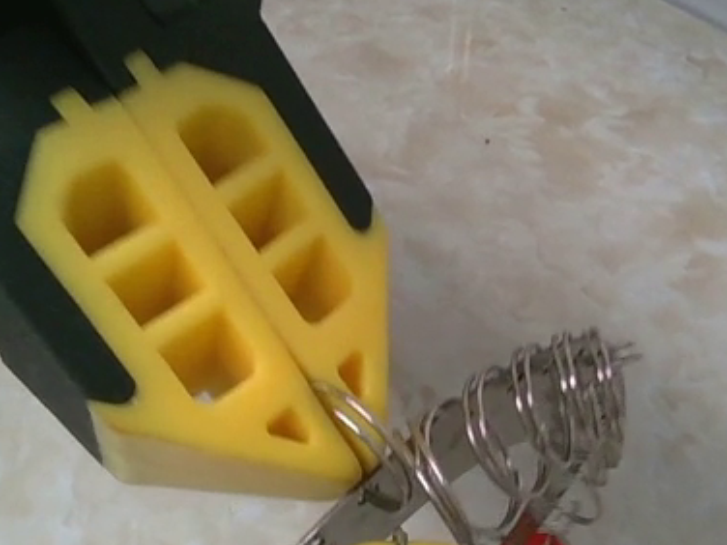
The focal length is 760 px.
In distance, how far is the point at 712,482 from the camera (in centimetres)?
32.2

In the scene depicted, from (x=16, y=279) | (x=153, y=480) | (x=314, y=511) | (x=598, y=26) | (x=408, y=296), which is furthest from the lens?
(x=598, y=26)

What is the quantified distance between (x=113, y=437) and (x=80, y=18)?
0.055 meters

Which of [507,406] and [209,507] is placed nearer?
[507,406]

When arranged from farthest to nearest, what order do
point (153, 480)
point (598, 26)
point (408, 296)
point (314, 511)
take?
1. point (598, 26)
2. point (408, 296)
3. point (314, 511)
4. point (153, 480)

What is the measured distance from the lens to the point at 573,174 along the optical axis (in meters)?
0.481

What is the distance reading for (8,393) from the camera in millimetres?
361

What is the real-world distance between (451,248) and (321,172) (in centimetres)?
32.3

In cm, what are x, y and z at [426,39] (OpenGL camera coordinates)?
(5.1, 18.5, -61.0)

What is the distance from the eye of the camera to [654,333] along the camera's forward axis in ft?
1.260

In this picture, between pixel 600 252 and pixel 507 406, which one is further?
pixel 600 252

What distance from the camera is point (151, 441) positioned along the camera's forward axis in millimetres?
97

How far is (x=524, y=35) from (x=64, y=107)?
56.6cm

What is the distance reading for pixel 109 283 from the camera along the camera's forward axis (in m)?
0.097

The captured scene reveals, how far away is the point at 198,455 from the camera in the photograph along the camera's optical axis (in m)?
0.101

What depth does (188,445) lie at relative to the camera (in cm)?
9.8

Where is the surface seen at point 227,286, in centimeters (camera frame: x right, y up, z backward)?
(-1.8, -0.2, -10.3)

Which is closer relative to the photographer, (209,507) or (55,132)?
(55,132)

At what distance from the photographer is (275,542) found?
12.04 inches

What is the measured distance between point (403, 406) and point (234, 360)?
25.3 cm

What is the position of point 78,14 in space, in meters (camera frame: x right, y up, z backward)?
(-0.038, 0.034, -0.103)

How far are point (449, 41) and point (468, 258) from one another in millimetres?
252

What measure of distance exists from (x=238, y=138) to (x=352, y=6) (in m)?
0.574
